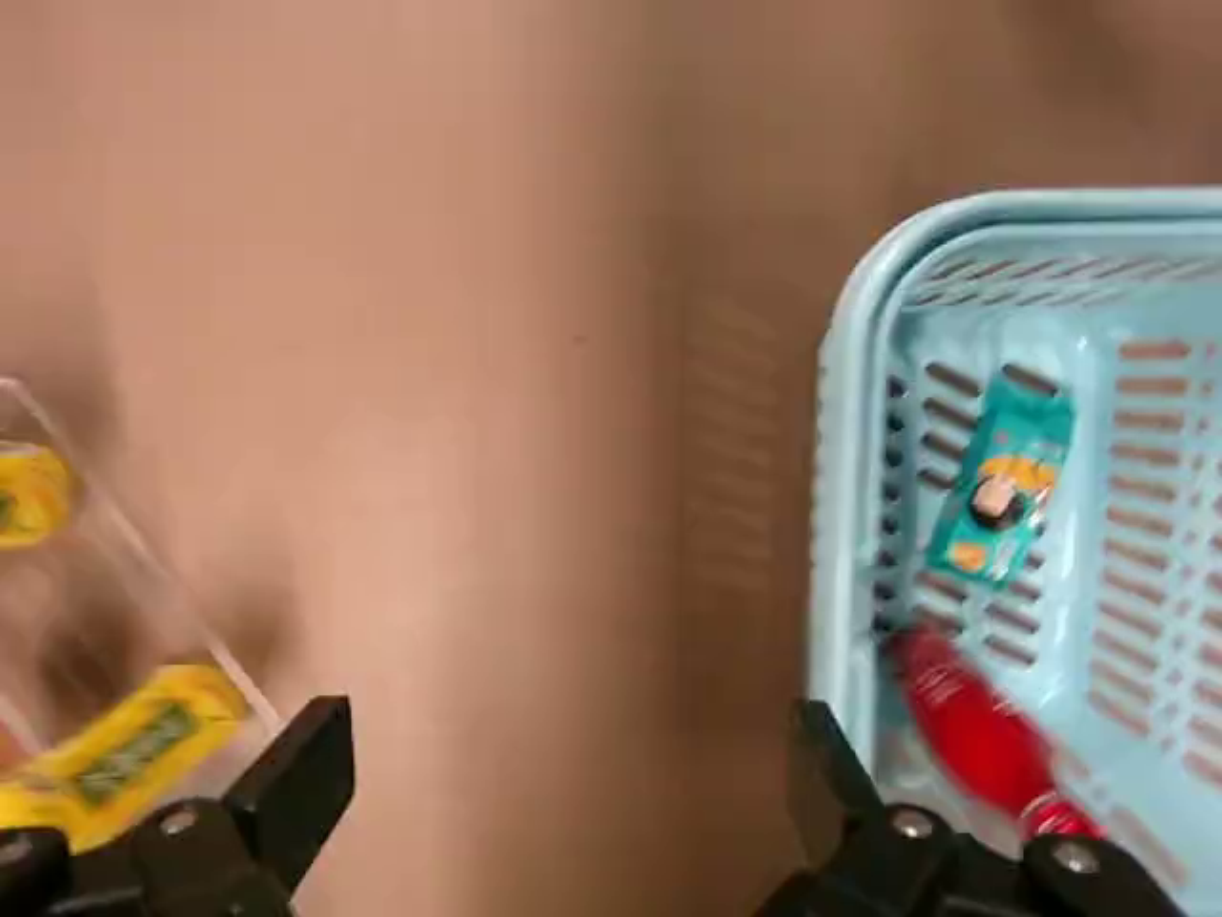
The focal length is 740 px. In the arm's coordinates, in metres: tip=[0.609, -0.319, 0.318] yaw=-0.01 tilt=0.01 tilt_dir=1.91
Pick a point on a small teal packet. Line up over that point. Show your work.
Small teal packet: pixel (997, 499)
Spot straight below the gripper: (612, 491)
Gap right in the picture: about 0.223 m
Gap up in the picture: about 0.001 m
Picture right, in the arm's axes = (cos(yaw), sin(yaw)) = (cos(-0.01), sin(-0.01)) = (1.000, -0.010)
Picture up, in the arm's axes = (-sin(yaw), cos(yaw)) = (0.010, 1.000)
Move = gap right * picture right + gap up * picture up = 0.223 * (1.000, -0.010) + 0.001 * (0.010, 1.000) = (0.223, -0.001) m
Goal = tip + move = (0.609, -0.319) + (0.223, -0.001) = (0.832, -0.320) m
Distance to move = sqrt(0.223^2 + (-0.001)^2) = 0.223 m
Lined up to begin with (within 0.02 m)? 0.223 >= 0.02, so no
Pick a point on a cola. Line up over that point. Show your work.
Cola: pixel (965, 726)
Spot straight below the gripper: (612, 491)
Gap right in the picture: about 0.185 m
Gap up in the picture: about -0.110 m
Picture right, in the arm's axes = (cos(yaw), sin(yaw)) = (cos(-0.01), sin(-0.01)) = (1.000, -0.010)
Picture up, in the arm's axes = (-sin(yaw), cos(yaw)) = (0.010, 1.000)
Move = gap right * picture right + gap up * picture up = 0.185 * (1.000, -0.010) + (-0.110) * (0.010, 1.000) = (0.184, -0.112) m
Goal = tip + move = (0.609, -0.319) + (0.184, -0.112) = (0.793, -0.431) m
Distance to move = sqrt(0.184^2 + (-0.112)^2) = 0.215 m
Lined up to begin with (within 0.02 m)? 0.215 >= 0.02, so no
